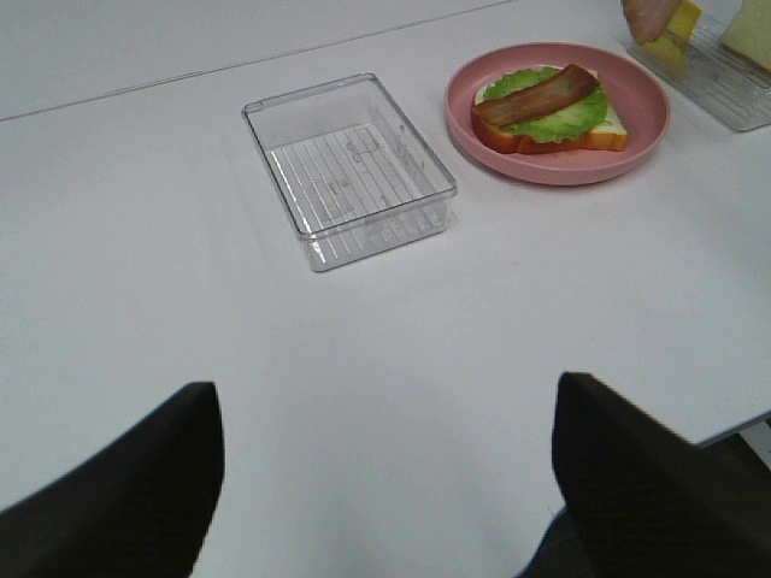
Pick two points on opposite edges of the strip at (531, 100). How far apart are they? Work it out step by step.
Real size ≈ 11.4 cm
Opposite edges: (485, 120), (593, 75)
Apparent size = sqrt((593 - 485)^2 + (120 - 75)^2) = 117 px
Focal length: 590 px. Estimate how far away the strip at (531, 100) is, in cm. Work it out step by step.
Distance from the camera = focal length * real size / apparent size = 590 * 11.4 / 117 = 57.5 cm
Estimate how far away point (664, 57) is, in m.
0.635
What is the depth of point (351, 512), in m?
0.353
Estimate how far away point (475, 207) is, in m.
0.523
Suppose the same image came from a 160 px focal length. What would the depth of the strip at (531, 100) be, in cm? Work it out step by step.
Distance from the camera = focal length * real size / apparent size = 160 * 11.4 / 117 = 15.6 cm
